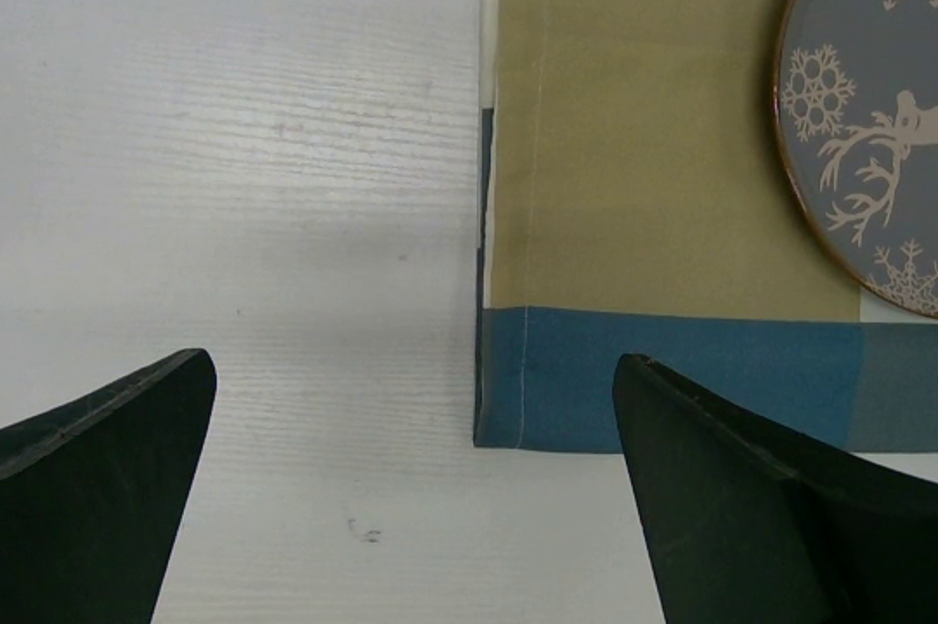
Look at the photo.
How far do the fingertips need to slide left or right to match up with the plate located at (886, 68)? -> 0.206 meters to the right, approximately.
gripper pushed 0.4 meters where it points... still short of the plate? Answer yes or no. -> No
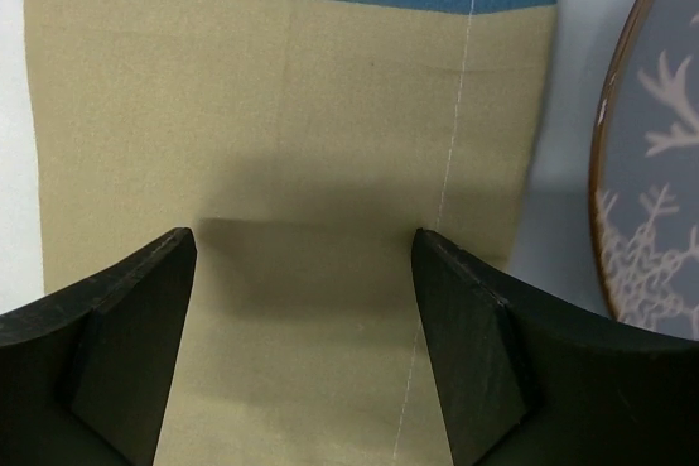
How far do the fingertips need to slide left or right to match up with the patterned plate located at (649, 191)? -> 0.085 meters to the right, approximately.
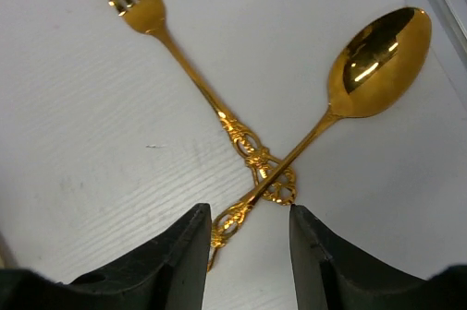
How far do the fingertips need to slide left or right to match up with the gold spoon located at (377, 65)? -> 0.069 meters to the right, approximately.
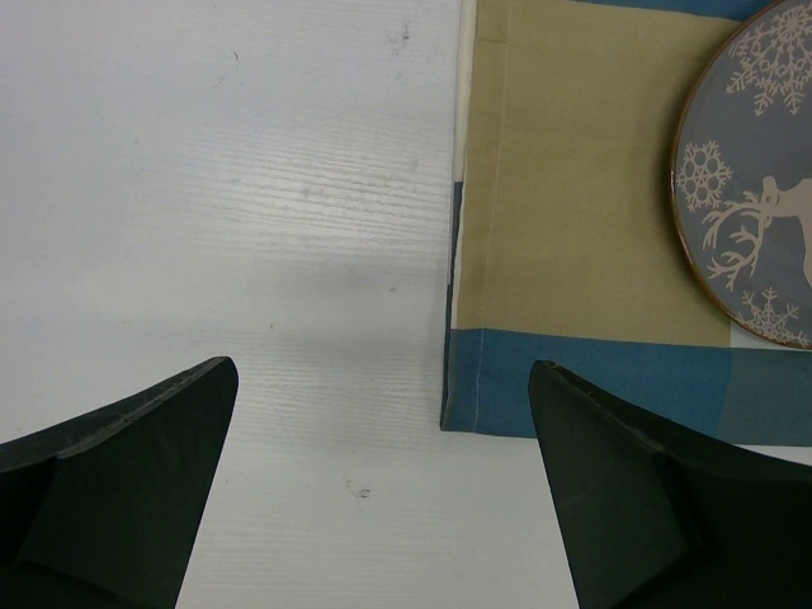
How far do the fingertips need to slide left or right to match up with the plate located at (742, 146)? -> 0.209 meters to the right, approximately.
